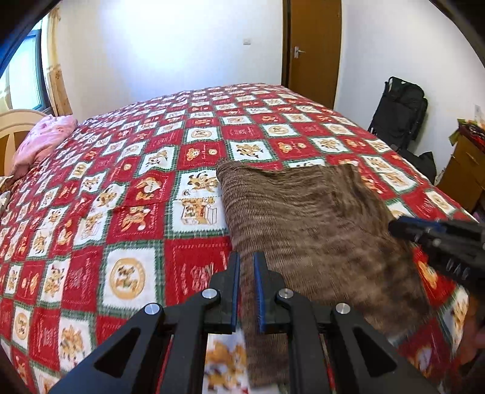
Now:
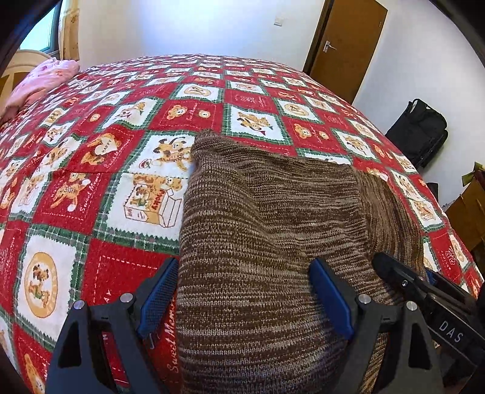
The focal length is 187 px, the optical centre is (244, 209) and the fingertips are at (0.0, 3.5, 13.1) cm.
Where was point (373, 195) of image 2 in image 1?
[338, 180]
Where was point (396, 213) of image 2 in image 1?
[355, 187]
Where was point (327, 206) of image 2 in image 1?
[304, 194]
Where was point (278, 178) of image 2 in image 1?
[270, 184]
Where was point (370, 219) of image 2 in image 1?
[335, 194]
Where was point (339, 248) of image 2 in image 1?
[313, 214]
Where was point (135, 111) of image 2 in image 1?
[162, 158]
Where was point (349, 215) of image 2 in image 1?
[320, 195]
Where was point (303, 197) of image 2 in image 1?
[286, 191]
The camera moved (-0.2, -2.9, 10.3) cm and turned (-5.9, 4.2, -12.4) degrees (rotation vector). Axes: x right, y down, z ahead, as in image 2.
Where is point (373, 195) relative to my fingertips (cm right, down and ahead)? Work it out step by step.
In image 1: (338, 180)
Lens distortion: too large to triangulate
Depth by eye: about 15.2 cm
Right of the camera: about 12.7 cm
Down from the camera: about -1.3 cm
Offset = (right, down, depth) - fingertips = (12.7, -1.3, 15.2) - (0.0, 3.5, 13.1) = (12.7, -4.8, 2.1) cm
Between the fingers? no
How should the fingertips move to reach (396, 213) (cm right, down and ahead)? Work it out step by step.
In image 1: (355, 187)
Lens distortion: too large to triangulate
Depth by eye: about 14.3 cm
Right of the camera: about 15.5 cm
Down from the camera: about 0.4 cm
Offset = (right, down, depth) - fingertips = (15.5, 0.4, 14.3) - (0.0, 3.5, 13.1) = (15.5, -3.1, 1.2) cm
Between the fingers? no
